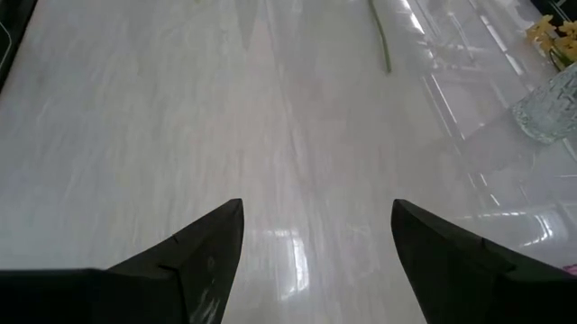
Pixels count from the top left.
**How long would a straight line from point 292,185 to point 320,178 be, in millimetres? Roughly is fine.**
25 millimetres.

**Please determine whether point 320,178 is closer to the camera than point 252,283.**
No.

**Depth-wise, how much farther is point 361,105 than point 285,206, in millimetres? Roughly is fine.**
74 millimetres.

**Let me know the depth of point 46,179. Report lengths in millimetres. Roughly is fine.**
175 millimetres.

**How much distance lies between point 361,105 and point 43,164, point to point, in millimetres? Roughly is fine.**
254 millimetres.

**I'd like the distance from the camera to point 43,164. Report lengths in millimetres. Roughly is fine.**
178 millimetres.

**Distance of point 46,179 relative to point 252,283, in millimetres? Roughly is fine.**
141 millimetres.

